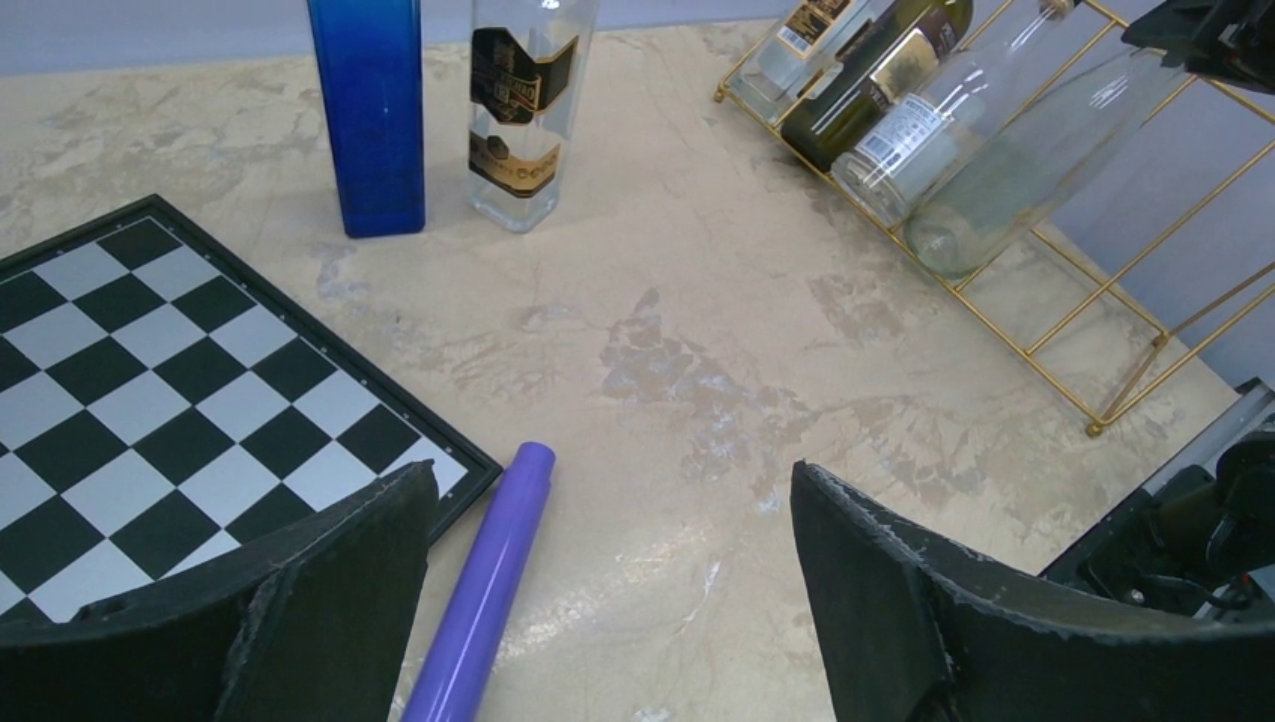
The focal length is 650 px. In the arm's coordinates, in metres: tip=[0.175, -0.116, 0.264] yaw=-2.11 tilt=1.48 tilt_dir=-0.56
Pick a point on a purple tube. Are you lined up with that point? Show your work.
Purple tube: pixel (444, 673)
Spot straight below the gripper: (517, 683)
Gap right in the image: about -0.037 m
Gap up in the image: about -0.004 m
Image right, in the arm's axes = (cos(yaw), sin(yaw)) = (cos(-2.11), sin(-2.11)) = (-0.513, -0.858)
Image up, in the arm's axes = (-sin(yaw), cos(yaw)) = (0.858, -0.513)
Move = gap right * image right + gap up * image up = -0.037 * (-0.513, -0.858) + (-0.004) * (0.858, -0.513) = (0.016, 0.034) m
Goal = tip + move = (0.175, -0.116) + (0.016, 0.034) = (0.191, -0.082) m
Length of the move = sqrt(0.016^2 + 0.034^2) = 0.038 m
Lined up (within 0.02 m)? 0.038 >= 0.02, so no
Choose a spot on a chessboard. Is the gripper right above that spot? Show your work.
Chessboard: pixel (200, 420)
Spot straight below the gripper: (517, 683)
Gap right in the image: about -0.195 m
Gap up in the image: about 0.123 m
Image right, in the arm's axes = (cos(yaw), sin(yaw)) = (cos(-2.11), sin(-2.11)) = (-0.513, -0.858)
Image up, in the arm's axes = (-sin(yaw), cos(yaw)) = (0.858, -0.513)
Move = gap right * image right + gap up * image up = -0.195 * (-0.513, -0.858) + 0.123 * (0.858, -0.513) = (0.206, 0.104) m
Goal = tip + move = (0.175, -0.116) + (0.206, 0.104) = (0.381, -0.012) m
Length of the move = sqrt(0.206^2 + 0.104^2) = 0.231 m
Lined up (within 0.02 m)? 0.231 >= 0.02, so no
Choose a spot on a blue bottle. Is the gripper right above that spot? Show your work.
Blue bottle: pixel (387, 199)
Spot straight below the gripper: (517, 683)
Gap right in the image: about -0.134 m
Gap up in the image: about 0.309 m
Image right, in the arm's axes = (cos(yaw), sin(yaw)) = (cos(-2.11), sin(-2.11)) = (-0.513, -0.858)
Image up, in the arm's axes = (-sin(yaw), cos(yaw)) = (0.858, -0.513)
Move = gap right * image right + gap up * image up = -0.134 * (-0.513, -0.858) + 0.309 * (0.858, -0.513) = (0.334, -0.044) m
Goal = tip + move = (0.175, -0.116) + (0.334, -0.044) = (0.509, -0.160) m
Length of the move = sqrt(0.334^2 + (-0.044)^2) = 0.337 m
Lined up (within 0.02 m)? 0.337 >= 0.02, so no
